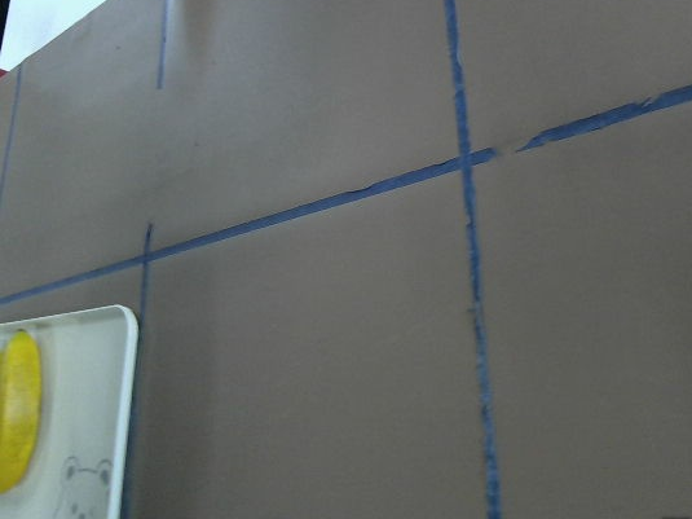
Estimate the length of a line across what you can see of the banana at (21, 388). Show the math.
Physical size ≈ 15.8 cm
Edges: (21, 331), (21, 479)
Size in pixels = 479 - 331 = 148 px
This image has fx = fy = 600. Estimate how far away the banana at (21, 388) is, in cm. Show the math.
Distance = focal length · physical size / size in pixels = 600 · 15.8 / 148 = 64.1 cm
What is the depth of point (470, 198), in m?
0.42
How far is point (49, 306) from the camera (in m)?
0.67
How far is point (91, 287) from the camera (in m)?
0.64
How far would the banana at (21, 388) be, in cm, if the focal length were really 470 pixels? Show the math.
Distance = focal length · physical size / size in pixels = 470 · 15.8 / 148 = 50.2 cm
